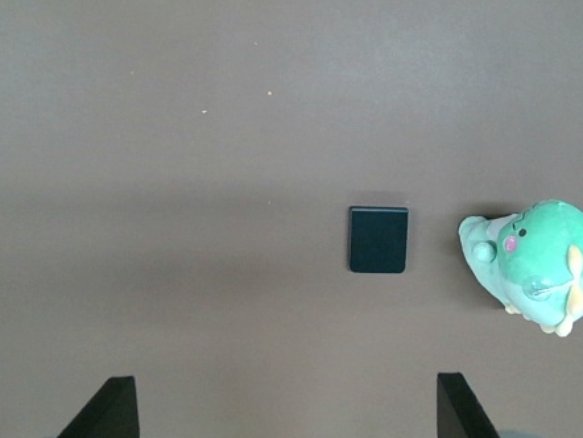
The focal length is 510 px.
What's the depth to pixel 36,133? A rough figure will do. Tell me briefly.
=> Pixel 36,133 is at a depth of 65cm.
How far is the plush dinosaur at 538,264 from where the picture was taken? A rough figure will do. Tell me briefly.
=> The plush dinosaur at 538,264 has a depth from the camera of 47cm.
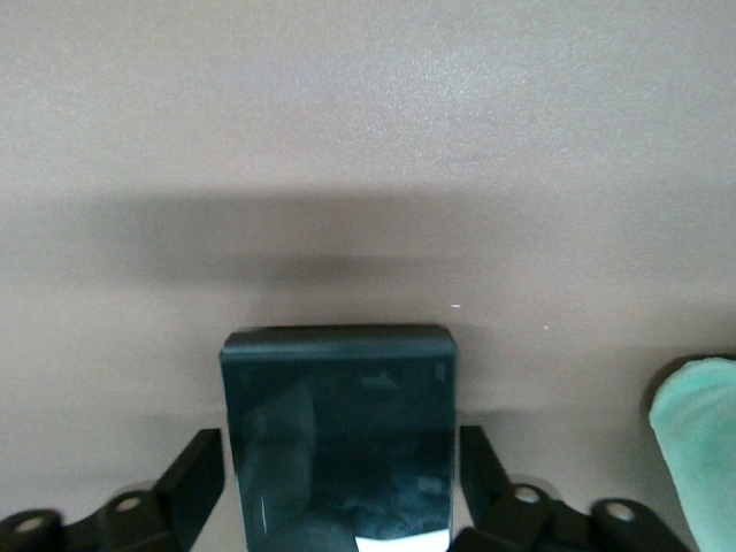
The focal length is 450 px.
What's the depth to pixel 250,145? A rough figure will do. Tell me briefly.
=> Pixel 250,145 is at a depth of 13cm.
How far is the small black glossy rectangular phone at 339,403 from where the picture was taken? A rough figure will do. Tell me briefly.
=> The small black glossy rectangular phone at 339,403 has a depth from the camera of 13cm.
